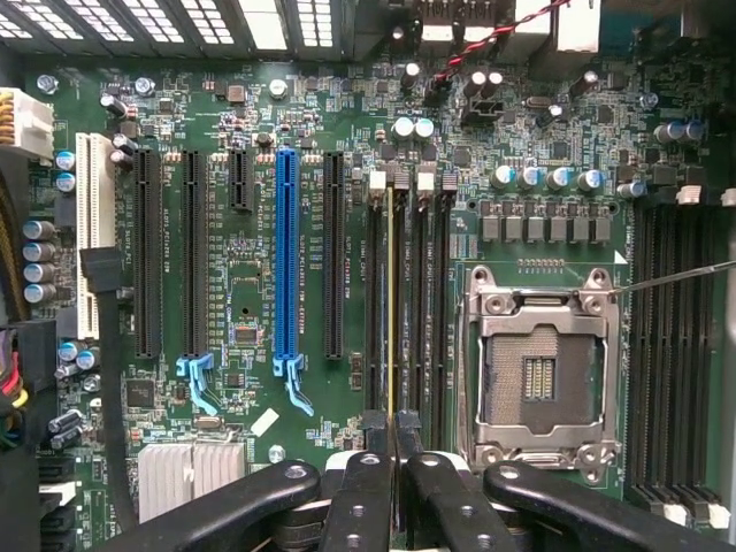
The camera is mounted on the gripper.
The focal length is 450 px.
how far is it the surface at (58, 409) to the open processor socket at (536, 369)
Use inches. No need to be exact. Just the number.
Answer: 9
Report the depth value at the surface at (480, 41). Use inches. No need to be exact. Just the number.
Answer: 7
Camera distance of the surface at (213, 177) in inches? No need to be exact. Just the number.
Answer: 8
